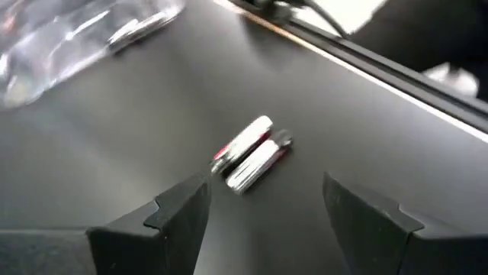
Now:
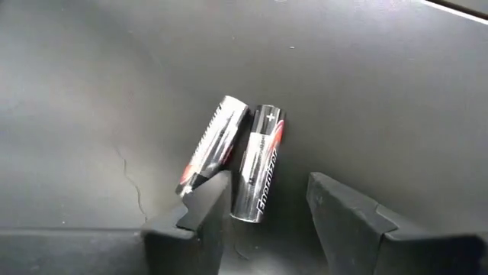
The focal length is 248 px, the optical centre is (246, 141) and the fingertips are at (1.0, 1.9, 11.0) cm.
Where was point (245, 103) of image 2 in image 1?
[272, 123]
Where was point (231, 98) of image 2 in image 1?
[265, 117]
